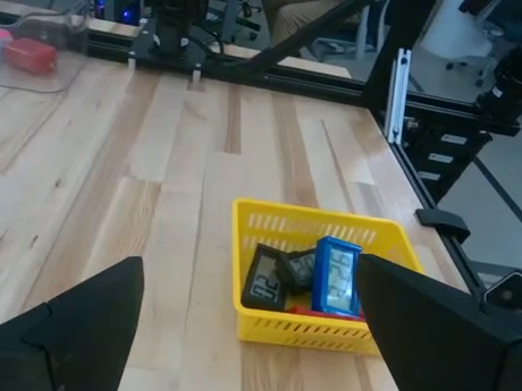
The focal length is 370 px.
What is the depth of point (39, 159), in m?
0.399
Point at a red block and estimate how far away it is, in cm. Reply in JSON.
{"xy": [31, 56], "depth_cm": 47.2}
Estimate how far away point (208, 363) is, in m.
0.267
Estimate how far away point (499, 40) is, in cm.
354.0
